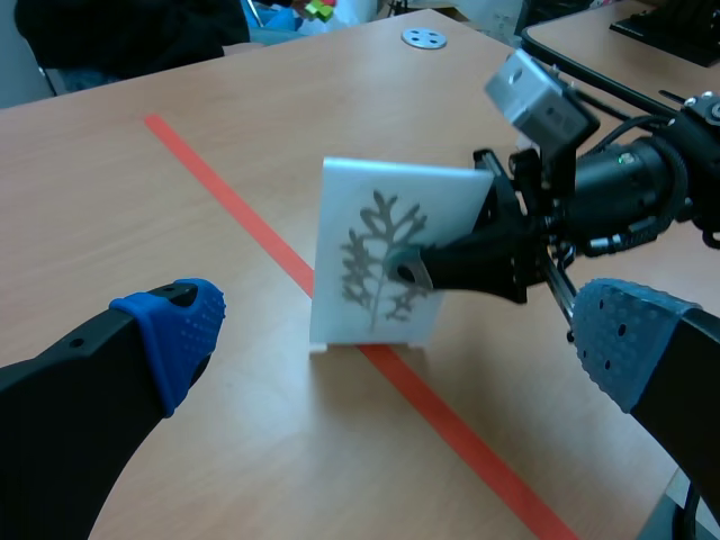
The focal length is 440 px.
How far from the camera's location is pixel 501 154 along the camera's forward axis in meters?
0.50

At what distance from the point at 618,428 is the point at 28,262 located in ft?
1.51

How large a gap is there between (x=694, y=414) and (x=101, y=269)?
380 millimetres

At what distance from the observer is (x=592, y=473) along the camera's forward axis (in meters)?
0.29

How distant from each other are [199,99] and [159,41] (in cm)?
26.1

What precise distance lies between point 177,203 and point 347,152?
17.8 cm

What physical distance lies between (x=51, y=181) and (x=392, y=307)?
0.34 m

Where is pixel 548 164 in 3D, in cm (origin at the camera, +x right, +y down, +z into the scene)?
(8.8, -5.4, 21.1)

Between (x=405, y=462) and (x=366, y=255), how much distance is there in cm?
13.4

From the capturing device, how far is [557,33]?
29.75 inches

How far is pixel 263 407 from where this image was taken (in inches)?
11.59

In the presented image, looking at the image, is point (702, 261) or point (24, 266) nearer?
point (24, 266)

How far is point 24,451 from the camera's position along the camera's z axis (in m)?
0.06

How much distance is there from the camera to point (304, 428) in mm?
289

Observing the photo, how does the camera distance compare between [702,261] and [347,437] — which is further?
[702,261]

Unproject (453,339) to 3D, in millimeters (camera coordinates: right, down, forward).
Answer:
(69, 47, 340)

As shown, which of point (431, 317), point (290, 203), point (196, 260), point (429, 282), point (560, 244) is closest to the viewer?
point (560, 244)

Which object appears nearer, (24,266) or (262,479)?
(262,479)

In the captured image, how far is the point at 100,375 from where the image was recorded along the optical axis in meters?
0.07

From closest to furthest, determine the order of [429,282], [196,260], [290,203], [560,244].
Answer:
1. [560,244]
2. [429,282]
3. [196,260]
4. [290,203]

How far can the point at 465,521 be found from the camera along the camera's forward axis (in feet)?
0.86

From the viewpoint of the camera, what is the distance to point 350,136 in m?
0.48

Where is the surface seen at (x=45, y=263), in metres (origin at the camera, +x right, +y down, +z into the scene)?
(-0.251, -0.012, 0.346)
